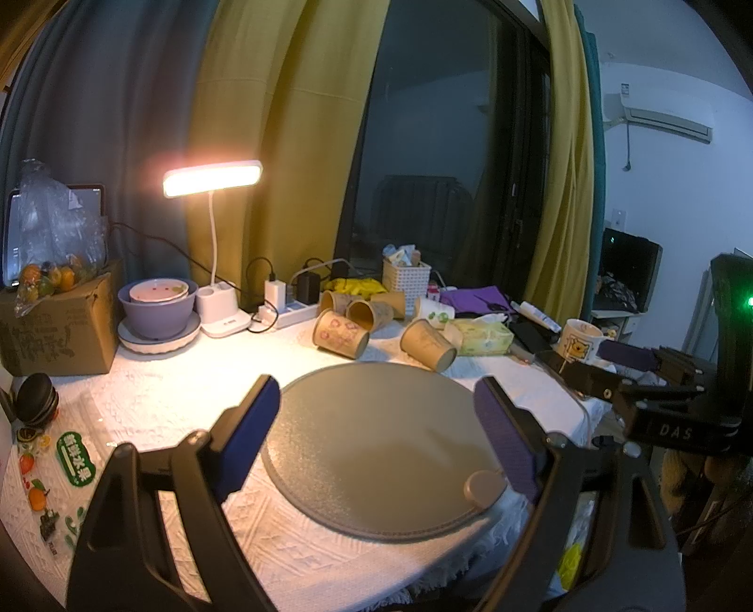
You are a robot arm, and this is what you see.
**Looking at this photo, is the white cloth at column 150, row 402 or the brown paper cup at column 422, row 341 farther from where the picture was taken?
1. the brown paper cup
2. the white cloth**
1

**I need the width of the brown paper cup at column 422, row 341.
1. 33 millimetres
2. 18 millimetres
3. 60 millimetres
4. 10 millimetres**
3

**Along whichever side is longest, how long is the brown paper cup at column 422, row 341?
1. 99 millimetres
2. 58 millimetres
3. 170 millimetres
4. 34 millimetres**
1

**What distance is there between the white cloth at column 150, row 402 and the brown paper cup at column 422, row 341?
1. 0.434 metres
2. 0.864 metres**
1

